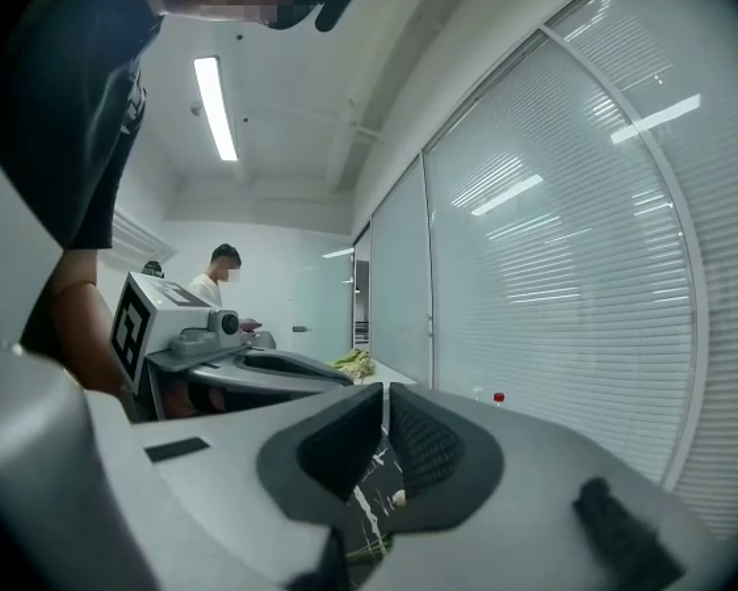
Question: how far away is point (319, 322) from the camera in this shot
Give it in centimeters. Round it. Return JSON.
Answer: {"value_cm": 292}

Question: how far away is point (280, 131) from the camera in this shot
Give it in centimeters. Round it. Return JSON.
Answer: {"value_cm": 212}

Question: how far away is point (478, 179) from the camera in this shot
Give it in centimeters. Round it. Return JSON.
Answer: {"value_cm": 80}

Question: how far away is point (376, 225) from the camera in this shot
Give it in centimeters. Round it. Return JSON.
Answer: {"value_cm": 217}

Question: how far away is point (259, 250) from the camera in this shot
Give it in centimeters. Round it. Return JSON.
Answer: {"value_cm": 282}

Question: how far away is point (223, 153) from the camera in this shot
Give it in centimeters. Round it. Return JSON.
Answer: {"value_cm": 165}

